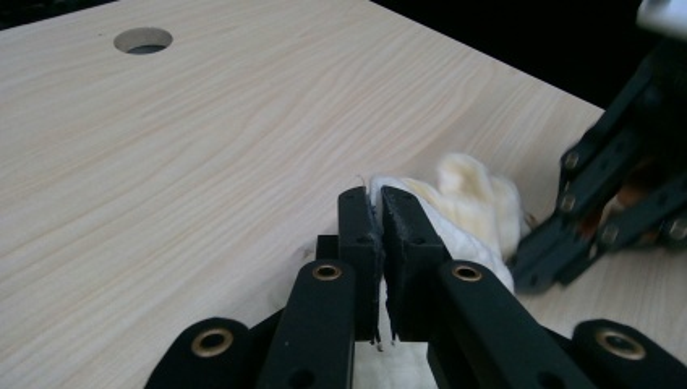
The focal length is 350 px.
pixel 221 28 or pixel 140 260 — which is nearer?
pixel 140 260

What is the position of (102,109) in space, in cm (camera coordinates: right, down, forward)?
(-17.9, -6.4, 26.0)

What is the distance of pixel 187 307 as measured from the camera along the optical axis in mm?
179

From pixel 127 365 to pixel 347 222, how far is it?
14.1 centimetres

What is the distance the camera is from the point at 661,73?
5.76 inches

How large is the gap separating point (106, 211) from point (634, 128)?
0.279 metres

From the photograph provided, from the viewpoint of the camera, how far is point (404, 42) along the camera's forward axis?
37.6 cm

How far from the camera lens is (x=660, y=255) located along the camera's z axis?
0.777ft

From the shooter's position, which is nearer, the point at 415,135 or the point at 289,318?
the point at 289,318

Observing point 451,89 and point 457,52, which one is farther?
point 457,52

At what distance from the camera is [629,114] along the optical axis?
159mm

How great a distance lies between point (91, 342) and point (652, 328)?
0.300 meters

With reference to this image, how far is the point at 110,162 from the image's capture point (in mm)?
230

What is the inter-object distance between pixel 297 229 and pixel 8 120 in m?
0.218

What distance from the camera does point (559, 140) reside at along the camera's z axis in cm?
30.2

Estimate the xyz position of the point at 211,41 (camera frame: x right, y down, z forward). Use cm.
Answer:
(-12.7, -14.7, 33.6)

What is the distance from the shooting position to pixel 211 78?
11.77 inches

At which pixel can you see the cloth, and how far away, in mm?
(465, 208), 152 mm
